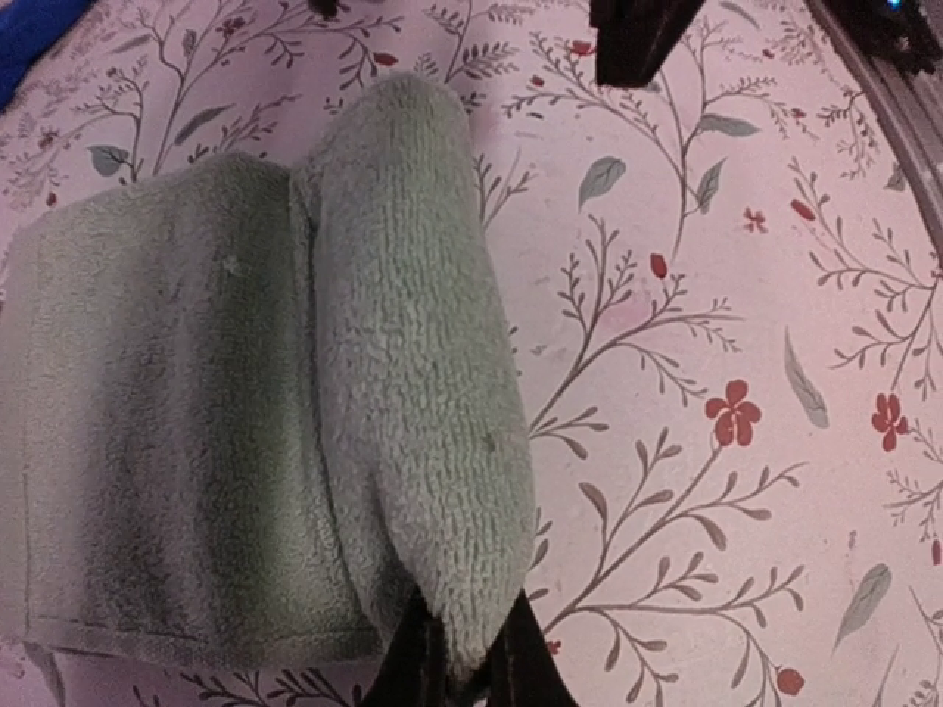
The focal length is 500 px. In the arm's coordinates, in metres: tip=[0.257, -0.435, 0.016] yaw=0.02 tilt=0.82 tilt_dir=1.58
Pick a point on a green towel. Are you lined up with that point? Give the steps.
Green towel: at (263, 430)
Going straight down, the gripper lands at: (469, 600)
Gap right in the image ≈ -0.044 m
Gap up in the image ≈ 0.034 m
Image right, in the arm's axes = (cos(yaw), sin(yaw)) = (cos(0.02), sin(0.02)) = (1.000, 0.020)
Image up, in the arm's axes = (-sin(yaw), cos(yaw)) = (-0.020, 1.000)
Move = gap right × image right + gap up × image up = -0.044 × (1.000, 0.020) + 0.034 × (-0.020, 1.000) = (-0.045, 0.033) m
Target = tip + move = (0.257, -0.435) + (-0.045, 0.033) = (0.212, -0.402) m
Distance to move = √((-0.045)² + 0.033²) = 0.056 m
Lined up (within 0.02 m)? 0.056 ≥ 0.02, so no
